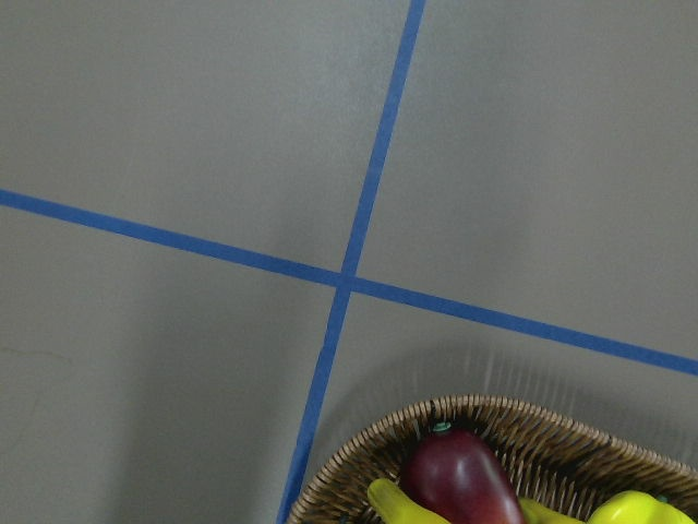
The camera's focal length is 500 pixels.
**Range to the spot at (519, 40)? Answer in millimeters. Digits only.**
358

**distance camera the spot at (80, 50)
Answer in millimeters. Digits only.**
342

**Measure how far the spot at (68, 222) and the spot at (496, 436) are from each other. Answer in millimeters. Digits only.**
305

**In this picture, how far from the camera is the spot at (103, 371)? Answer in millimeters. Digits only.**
320

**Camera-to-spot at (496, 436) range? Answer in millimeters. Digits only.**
306

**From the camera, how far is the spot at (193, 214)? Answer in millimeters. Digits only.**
333

